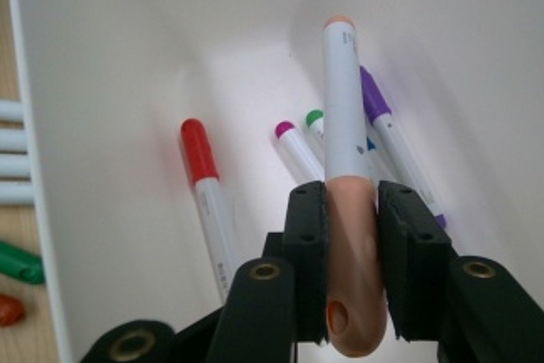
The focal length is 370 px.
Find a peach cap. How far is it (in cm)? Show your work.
Position in the image: (354, 240)
Opposite edges: (356, 178), (356, 355)
Span in the image = 355 - 178 = 177 px
Physical span: about 4.7 cm
Distance from the camera = focal length * physical span / span in the image = 370 * 4.7 / 177 = 9.8 cm
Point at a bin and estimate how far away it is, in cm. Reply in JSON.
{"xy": [118, 102], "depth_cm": 16.7}
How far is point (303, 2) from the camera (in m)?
0.260
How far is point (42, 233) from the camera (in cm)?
8.5
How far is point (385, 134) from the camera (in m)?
0.257
